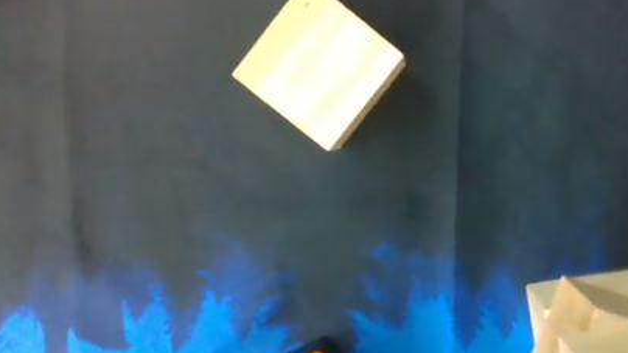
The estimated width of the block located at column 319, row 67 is 6.2cm.
